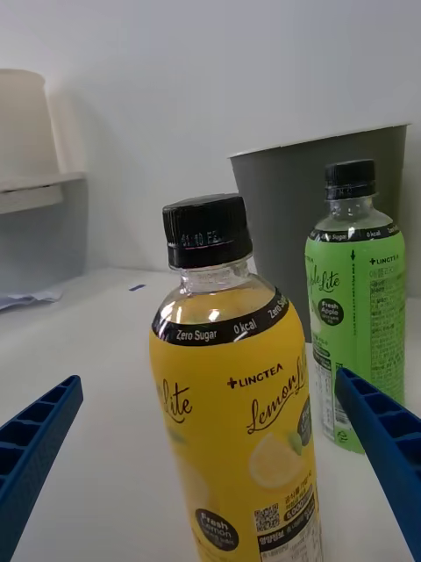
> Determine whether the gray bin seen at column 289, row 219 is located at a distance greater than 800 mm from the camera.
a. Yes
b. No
b
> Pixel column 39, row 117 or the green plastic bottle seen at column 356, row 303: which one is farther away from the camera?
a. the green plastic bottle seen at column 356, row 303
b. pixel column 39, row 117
b
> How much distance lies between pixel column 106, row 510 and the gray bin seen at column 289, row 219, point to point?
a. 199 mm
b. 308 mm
b
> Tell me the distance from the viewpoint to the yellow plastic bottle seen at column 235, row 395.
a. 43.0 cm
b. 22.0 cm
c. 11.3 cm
c
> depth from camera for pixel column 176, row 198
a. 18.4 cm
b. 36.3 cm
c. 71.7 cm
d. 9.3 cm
c
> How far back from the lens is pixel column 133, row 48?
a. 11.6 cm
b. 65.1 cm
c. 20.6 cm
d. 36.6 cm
b
